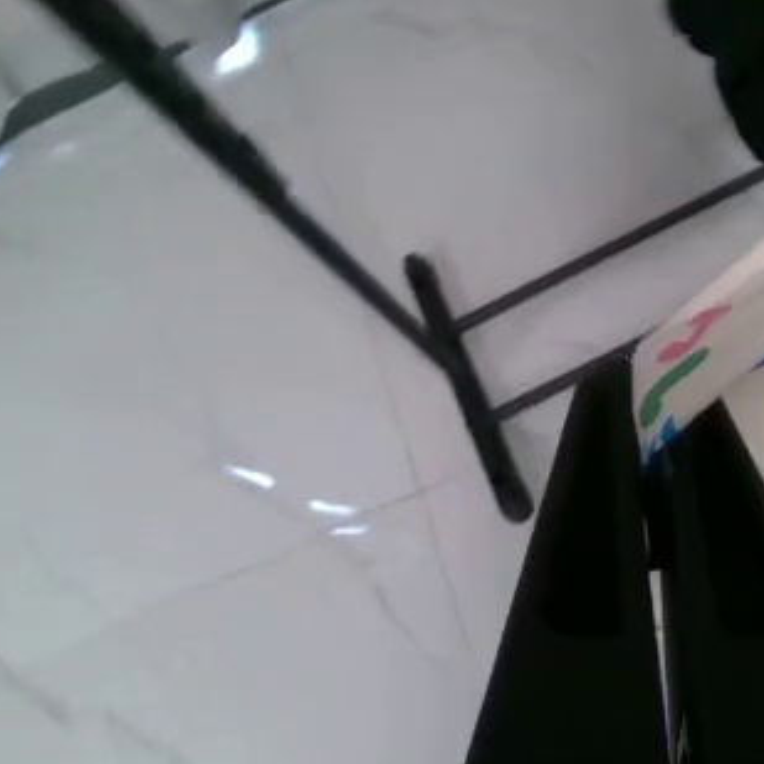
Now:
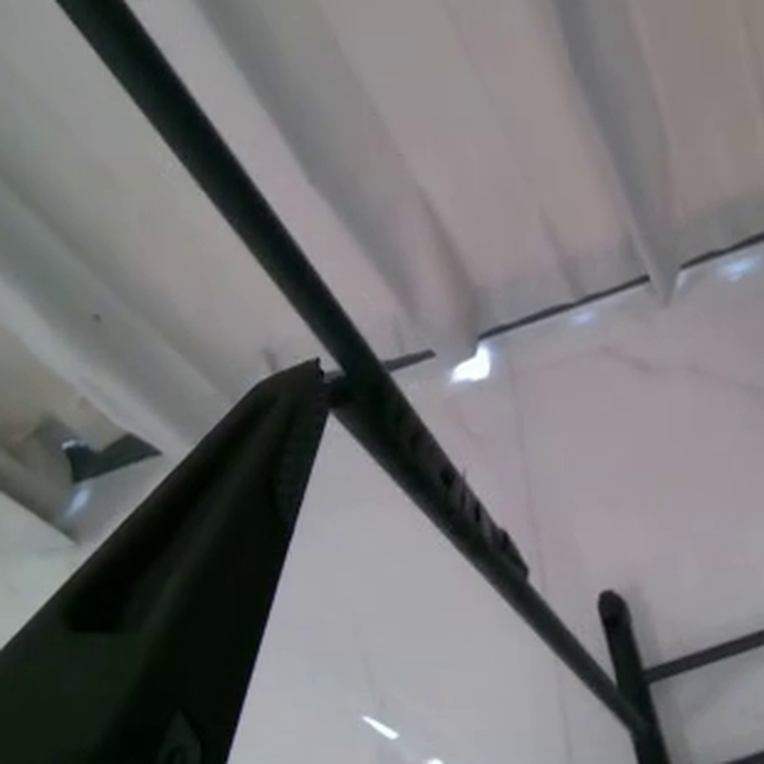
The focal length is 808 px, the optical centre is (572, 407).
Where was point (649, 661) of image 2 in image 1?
[458, 312]
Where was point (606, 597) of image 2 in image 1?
[411, 259]
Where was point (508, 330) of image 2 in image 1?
[272, 5]
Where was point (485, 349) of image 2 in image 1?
[250, 31]
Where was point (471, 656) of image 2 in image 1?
[286, 340]
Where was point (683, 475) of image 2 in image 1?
[476, 135]
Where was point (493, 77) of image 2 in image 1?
out of view
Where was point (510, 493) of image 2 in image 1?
[301, 179]
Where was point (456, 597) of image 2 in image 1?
[261, 288]
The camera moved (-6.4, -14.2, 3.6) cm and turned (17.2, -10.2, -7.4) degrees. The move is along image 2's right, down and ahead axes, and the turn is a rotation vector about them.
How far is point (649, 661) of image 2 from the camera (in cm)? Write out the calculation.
In image 1: (458, 312)
Lens distortion: small
With the camera's turn undone = (458, 312) rotated by (-17.2, 10.2, 7.4) degrees = (600, 552)
Shift in y = 552 − 661 = -109 px
Pixels from centre = 552 − 407 = 145 px
Depth = (focal length × move down − pixels from centre × move ahead) / shift = (808 × (-14.2) − 145 × 3.6) / (-109) = (-11473.6 − 522) / (-109) = -11995.6 / (-109) = 110.1 cm
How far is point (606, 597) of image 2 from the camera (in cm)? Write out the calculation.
In image 1: (411, 259)
Lens distortion: small
With the camera's turn undone = (411, 259) rotated by (-17.2, 10.2, 7.4) degrees = (563, 494)
Shift in y = 494 − 597 = -103 px
Pixels from centre = 494 − 407 = 87 px
Depth = (focal length × move down − pixels from centre × move ahead) / shift = (808 × (-14.2) − 87 × 3.6) / (-103) = (-11473.6 − 313.2) / (-103) = -11786.8 / (-103) = 114.4 cm
